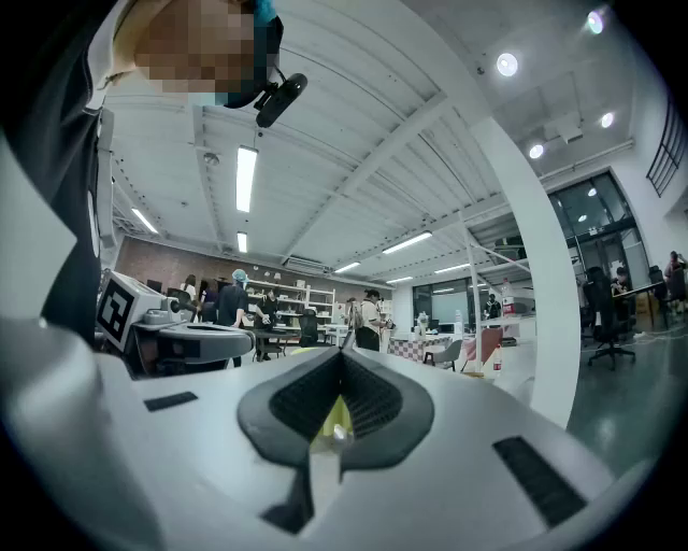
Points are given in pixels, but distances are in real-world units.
The distance from the spot at pixel (354, 178) to the spot at pixel (210, 188) is 248 cm.
The z-distance from the camera to the spot at pixel (224, 142) is 144 cm.
The estimated depth of the spot at pixel (354, 178) from the camera is 195 cm.
The camera sees the spot at pixel (210, 188) at a depth of 218 cm.
In this image, the depth of the spot at pixel (412, 345) is roughly 201 cm.
In this image, the depth of the spot at pixel (301, 280) is roughly 518 cm.
